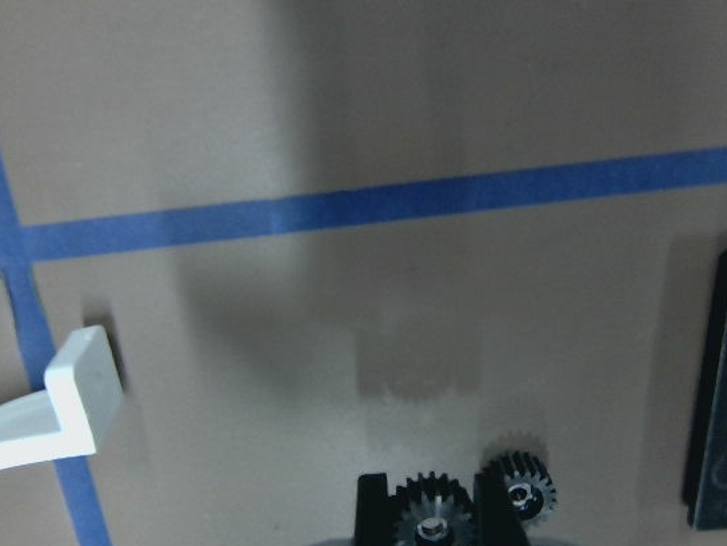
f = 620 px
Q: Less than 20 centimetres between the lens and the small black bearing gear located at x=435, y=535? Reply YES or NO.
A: YES
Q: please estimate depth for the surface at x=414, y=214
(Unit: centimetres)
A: approx. 16.8 centimetres
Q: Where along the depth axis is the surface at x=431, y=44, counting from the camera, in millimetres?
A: approx. 157 millimetres
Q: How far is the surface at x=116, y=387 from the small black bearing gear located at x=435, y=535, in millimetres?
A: approx. 98 millimetres
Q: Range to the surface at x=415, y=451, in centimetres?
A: approx. 18.8 centimetres
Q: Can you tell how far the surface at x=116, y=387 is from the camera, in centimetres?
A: approx. 17.5 centimetres
